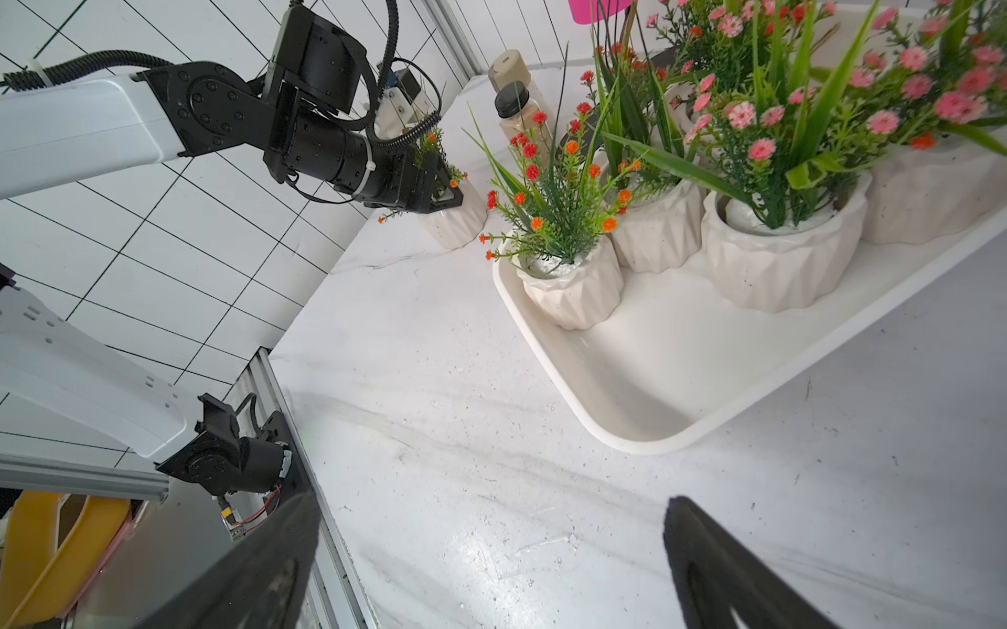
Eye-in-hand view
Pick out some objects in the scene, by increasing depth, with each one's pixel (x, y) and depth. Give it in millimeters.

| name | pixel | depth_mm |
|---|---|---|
| potted artificial flower | [785, 206] | 226 |
| potted artificial flower | [559, 217] | 283 |
| potted artificial flower | [660, 210] | 287 |
| white tray | [675, 360] | 301 |
| beige bottle | [509, 67] | 462 |

